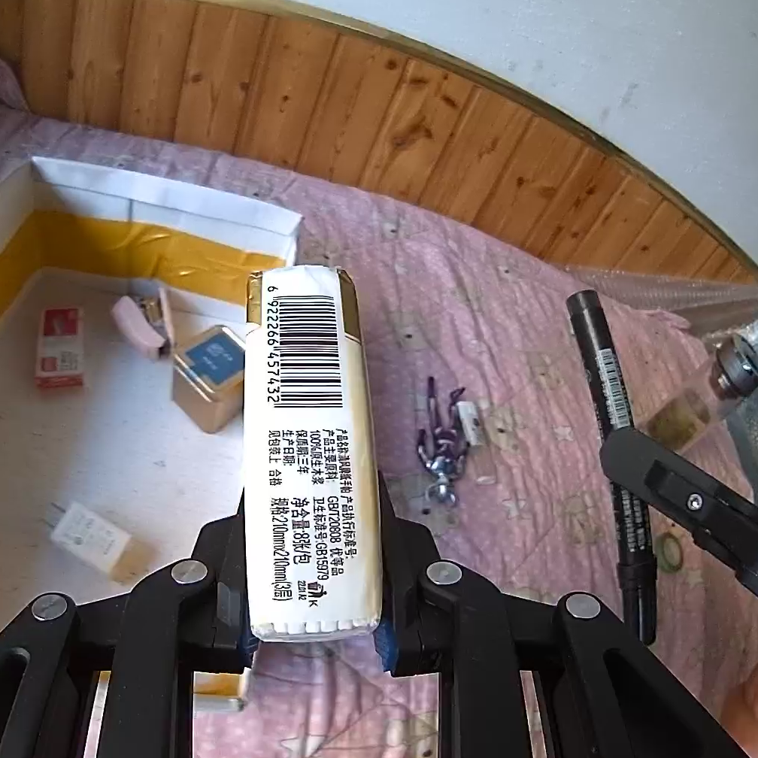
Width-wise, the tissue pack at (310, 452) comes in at 2.3 centimetres.
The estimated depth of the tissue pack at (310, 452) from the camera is 8.1 centimetres.
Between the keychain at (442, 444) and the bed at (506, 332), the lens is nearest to the keychain.
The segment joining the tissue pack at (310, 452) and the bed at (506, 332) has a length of 49.3 centimetres.
